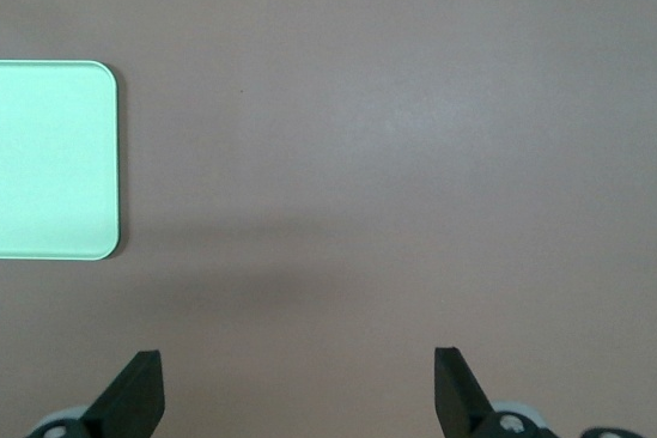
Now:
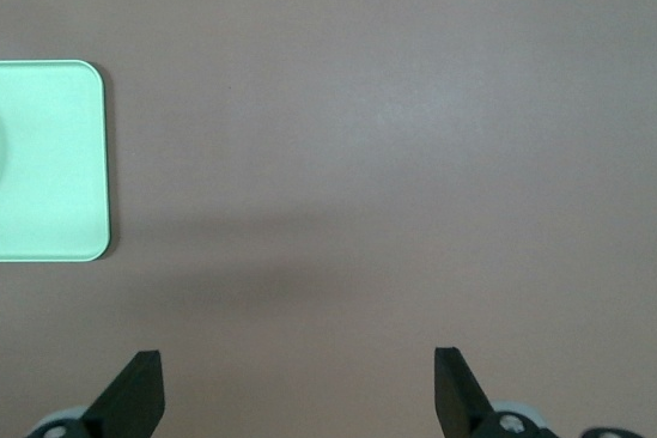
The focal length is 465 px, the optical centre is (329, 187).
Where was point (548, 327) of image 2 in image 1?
[550, 333]
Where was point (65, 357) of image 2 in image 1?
[69, 356]
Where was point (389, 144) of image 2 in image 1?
[397, 150]
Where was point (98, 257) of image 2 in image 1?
[106, 257]
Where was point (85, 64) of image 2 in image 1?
[99, 65]
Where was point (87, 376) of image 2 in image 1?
[91, 375]
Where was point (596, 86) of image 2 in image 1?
[600, 98]
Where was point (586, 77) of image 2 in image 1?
[591, 88]
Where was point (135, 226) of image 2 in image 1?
[144, 226]
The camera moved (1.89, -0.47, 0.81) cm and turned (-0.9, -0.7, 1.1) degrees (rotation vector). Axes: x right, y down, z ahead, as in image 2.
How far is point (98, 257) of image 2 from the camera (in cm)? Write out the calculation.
Same point in image 1: (106, 257)
Lens distortion: small
With the camera's turn undone = (106, 257) rotated by (0.9, 0.7, -1.1) degrees = (115, 253)
Parallax in x = 115 − 98 = 17 px
Pixels from centre = 115 − 329 = -214 px
Depth = (focal length × move right − pixels from centre × move ahead) ÷ parallax = (465 × 1.89 − (-214) × 0.81) ÷ 17 = (878.85 − (-173.34)) ÷ 17 = 1052.19 ÷ 17 = 61.9 cm
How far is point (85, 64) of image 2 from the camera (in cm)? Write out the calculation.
Same point in image 1: (99, 65)
Lens distortion: small
With the camera's turn undone = (99, 65) rotated by (0.9, 0.7, -1.1) degrees = (103, 62)
Parallax in x = 103 − 85 = 18 px
Pixels from centre = 103 − 329 = -226 px
Depth = (focal length × move right − pixels from centre × move ahead) ÷ parallax = (465 × 1.89 − (-226) × 0.81) ÷ 18 = (878.85 − (-183.06)) ÷ 18 = 1061.91 ÷ 18 = 59.0 cm
